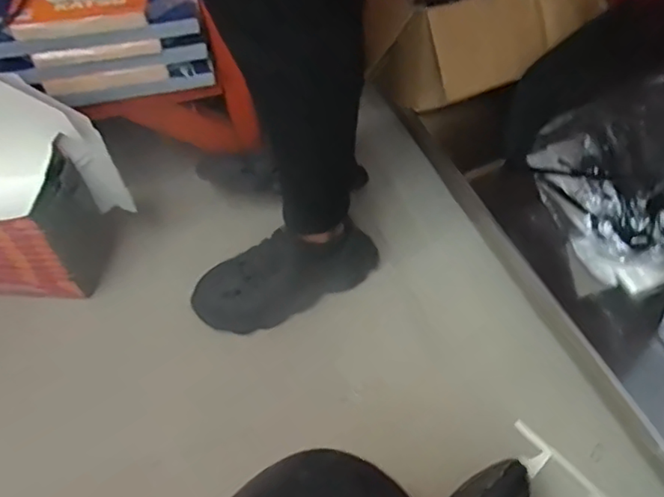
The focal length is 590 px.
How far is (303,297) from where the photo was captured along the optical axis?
0.870 metres

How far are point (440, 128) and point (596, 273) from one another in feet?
1.217

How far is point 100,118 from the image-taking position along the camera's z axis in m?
0.895

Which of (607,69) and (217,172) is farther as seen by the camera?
(217,172)

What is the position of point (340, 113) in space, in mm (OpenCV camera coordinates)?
(14, -184, 805)

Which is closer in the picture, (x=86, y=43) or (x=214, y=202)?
(x=86, y=43)

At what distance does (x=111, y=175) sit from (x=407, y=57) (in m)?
0.457

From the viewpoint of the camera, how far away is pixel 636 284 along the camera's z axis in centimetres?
71.3

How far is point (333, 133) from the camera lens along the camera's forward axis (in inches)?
32.55

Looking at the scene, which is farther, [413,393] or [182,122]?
[182,122]

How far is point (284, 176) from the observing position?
2.913 feet

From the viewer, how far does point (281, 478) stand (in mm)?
508

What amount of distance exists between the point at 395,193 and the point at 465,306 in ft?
0.778

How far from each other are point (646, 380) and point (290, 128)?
22.97 inches

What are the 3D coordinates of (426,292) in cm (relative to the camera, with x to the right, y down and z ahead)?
(14.6, 6.7, 88.9)

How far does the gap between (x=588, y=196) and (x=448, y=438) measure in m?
0.385

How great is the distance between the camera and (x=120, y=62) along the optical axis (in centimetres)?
83.9

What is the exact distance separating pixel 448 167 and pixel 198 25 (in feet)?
1.455

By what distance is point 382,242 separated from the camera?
0.926 meters

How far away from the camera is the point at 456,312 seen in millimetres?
875

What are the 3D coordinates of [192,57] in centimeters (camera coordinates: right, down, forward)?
(-19.3, -27.1, 86.1)
